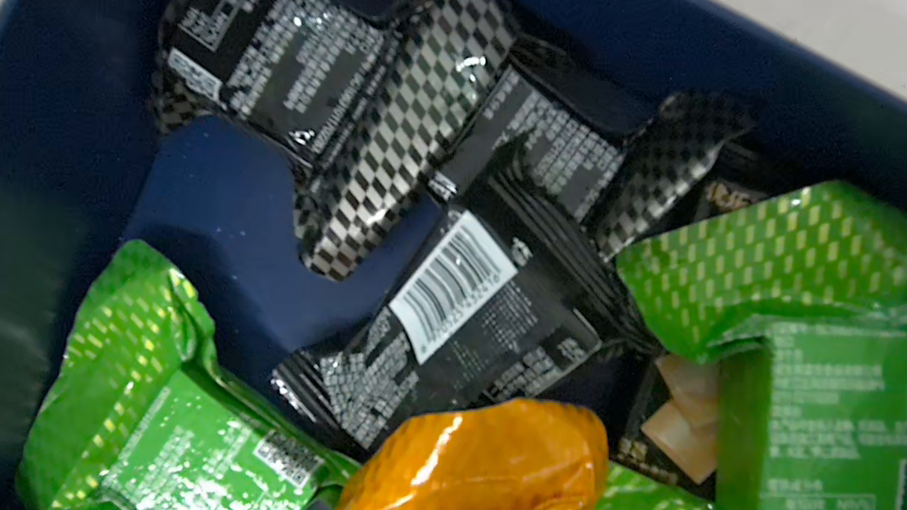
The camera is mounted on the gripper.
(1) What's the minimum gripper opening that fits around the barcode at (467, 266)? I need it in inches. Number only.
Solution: 0.5
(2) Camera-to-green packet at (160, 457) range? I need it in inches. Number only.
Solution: 5.4
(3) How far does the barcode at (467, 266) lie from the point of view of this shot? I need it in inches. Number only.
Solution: 4.7
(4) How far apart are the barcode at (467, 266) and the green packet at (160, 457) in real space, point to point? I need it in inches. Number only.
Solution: 3.2
